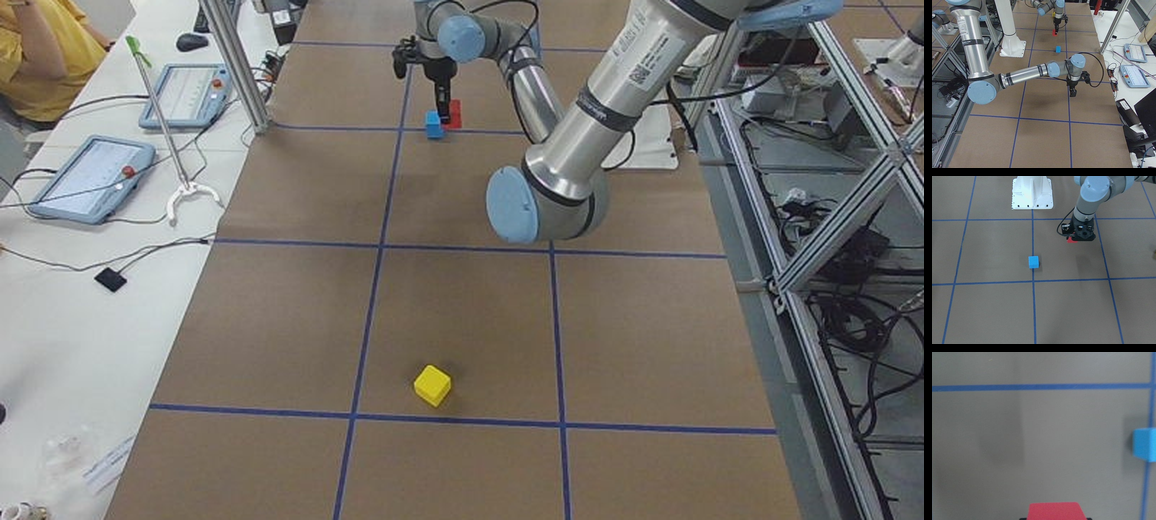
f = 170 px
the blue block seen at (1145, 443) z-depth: 27.2 cm
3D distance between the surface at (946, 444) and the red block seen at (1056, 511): 24.6 cm
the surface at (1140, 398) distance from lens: 29.3 cm
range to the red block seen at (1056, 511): 14.9 cm
